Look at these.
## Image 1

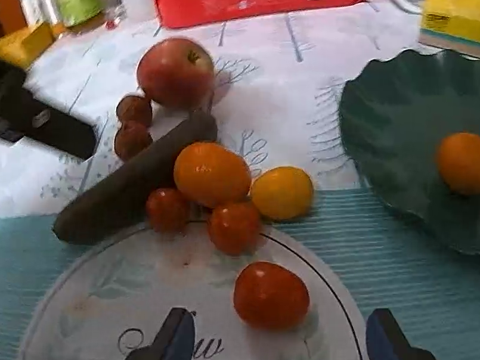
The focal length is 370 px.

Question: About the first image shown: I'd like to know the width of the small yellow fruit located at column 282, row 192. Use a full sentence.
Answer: The width across the small yellow fruit located at column 282, row 192 works out to 35 millimetres.

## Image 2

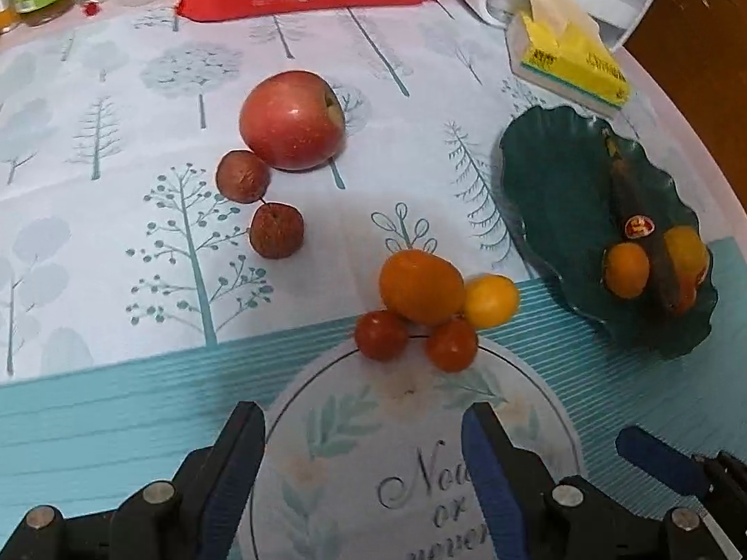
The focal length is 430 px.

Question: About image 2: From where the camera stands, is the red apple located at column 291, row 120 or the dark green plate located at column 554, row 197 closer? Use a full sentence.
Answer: Depth-wise, of the red apple located at column 291, row 120 and the dark green plate located at column 554, row 197, the nearer is the red apple.

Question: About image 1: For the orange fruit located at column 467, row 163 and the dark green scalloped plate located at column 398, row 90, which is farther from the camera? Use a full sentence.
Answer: Comparing the dark green scalloped plate located at column 398, row 90 and the orange fruit located at column 467, row 163, the more distant object is the dark green scalloped plate.

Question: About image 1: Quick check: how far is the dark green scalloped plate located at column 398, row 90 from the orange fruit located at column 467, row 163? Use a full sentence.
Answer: The Euclidean distance from the dark green scalloped plate located at column 398, row 90 to the orange fruit located at column 467, row 163 measures 118 millimetres.

